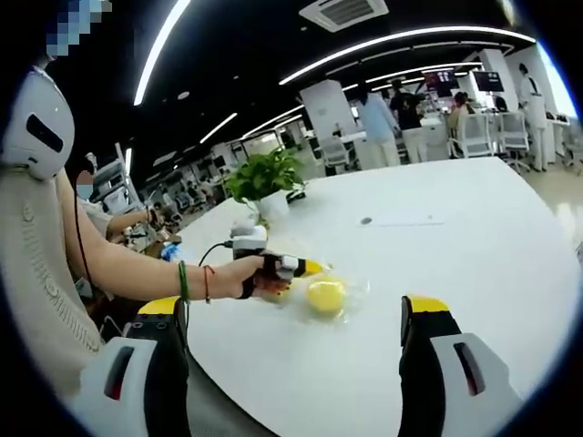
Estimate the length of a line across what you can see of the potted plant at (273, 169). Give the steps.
Actual size ≈ 28.2 cm
Opposite edges: (254, 202), (286, 150)
Apparent size = √((286 − 254)² + (202 − 150)²) = 61 px
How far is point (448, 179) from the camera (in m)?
0.592
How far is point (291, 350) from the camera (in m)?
0.294
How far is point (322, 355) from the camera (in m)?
0.263
